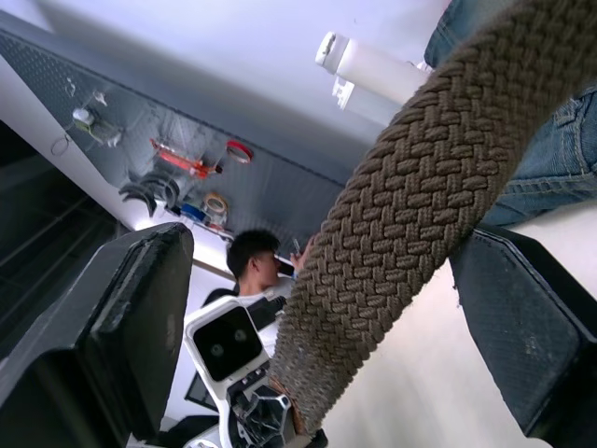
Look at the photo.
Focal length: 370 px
**Question:** In this image, which is closer: the belt seen at (410, 205) or pixel (561, 292)? Use a full sentence.
**Answer:** From the camera's viewpoint, the closer of the belt seen at (410, 205) and pixel (561, 292) is pixel (561, 292).

**Question:** Along the viewing direction, how far away is pixel (466, 186), in cm? Use a full sentence.
**Answer:** Pixel (466, 186) lies at roughly 8 cm from the camera.

**Question:** Which one's further back, pixel (478, 169) or pixel (49, 330)? Use a full sentence.
**Answer:** Ranking pixel (478, 169) and pixel (49, 330) by depth, the farther comes out as pixel (478, 169).

